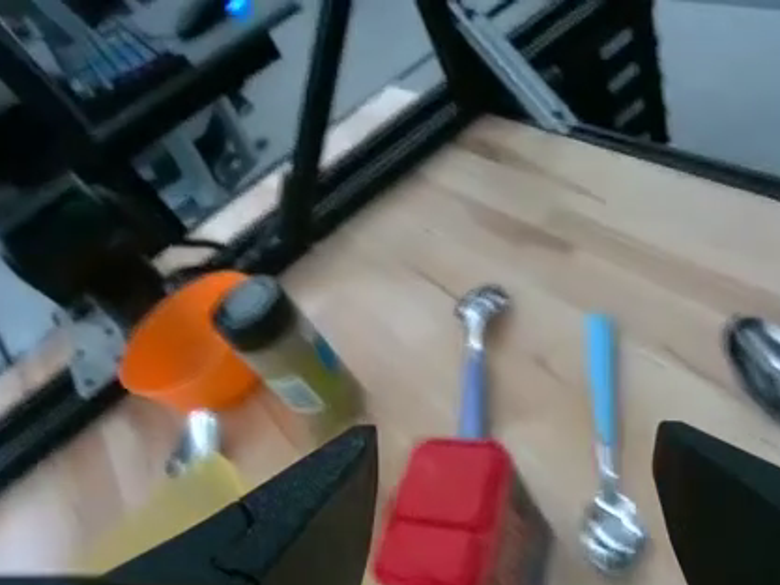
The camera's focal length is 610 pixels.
**Question:** What width must the gripper clear to close on the red lid seen at (453, 483), in inches?
**Answer:** 1.7

**Question:** Tell me the distance between the camera and the red lid seen at (453, 483). Give it in inches.
**Answer:** 9.7

